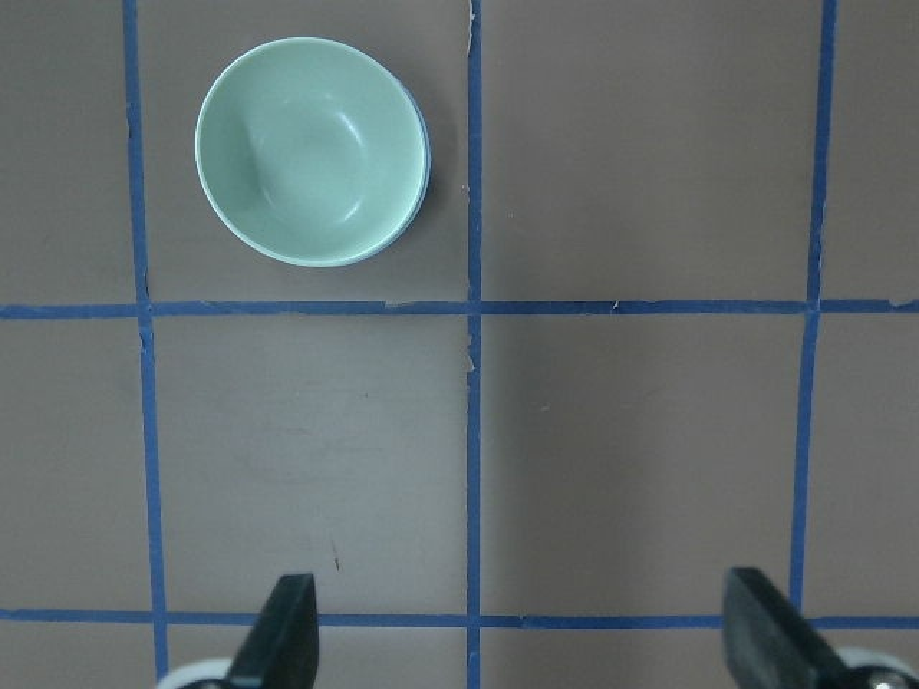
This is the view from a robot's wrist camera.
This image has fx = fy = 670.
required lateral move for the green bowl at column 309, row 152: Left.
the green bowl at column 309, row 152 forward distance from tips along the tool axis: 32.0 cm.
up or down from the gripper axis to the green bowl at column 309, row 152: Up.
